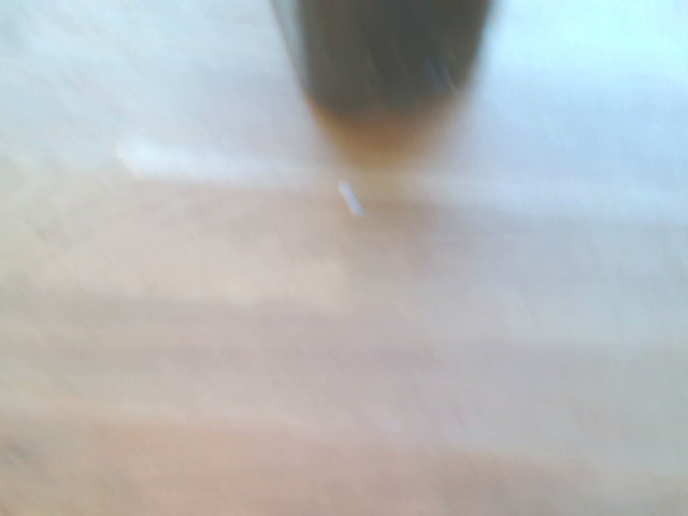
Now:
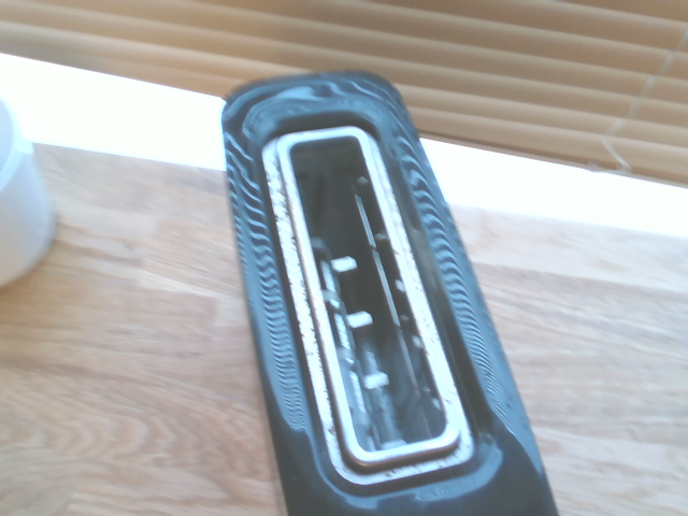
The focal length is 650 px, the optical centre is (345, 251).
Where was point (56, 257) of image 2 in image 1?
out of view
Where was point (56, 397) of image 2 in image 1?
out of view
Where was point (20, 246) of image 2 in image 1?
out of view
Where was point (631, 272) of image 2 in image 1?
out of view
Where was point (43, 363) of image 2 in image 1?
out of view
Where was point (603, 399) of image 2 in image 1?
out of view
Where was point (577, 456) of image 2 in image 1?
out of view
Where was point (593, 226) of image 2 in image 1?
out of view
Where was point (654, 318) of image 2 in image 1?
out of view
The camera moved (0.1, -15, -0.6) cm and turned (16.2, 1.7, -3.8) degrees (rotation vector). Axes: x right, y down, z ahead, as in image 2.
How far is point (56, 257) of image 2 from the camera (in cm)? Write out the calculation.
Same point in image 1: out of view, so can't triangulate
Estimated depth ~ 39.4 cm
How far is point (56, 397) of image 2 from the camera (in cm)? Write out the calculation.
Same point in image 1: out of view, so can't triangulate
Estimated depth ~ 35.5 cm
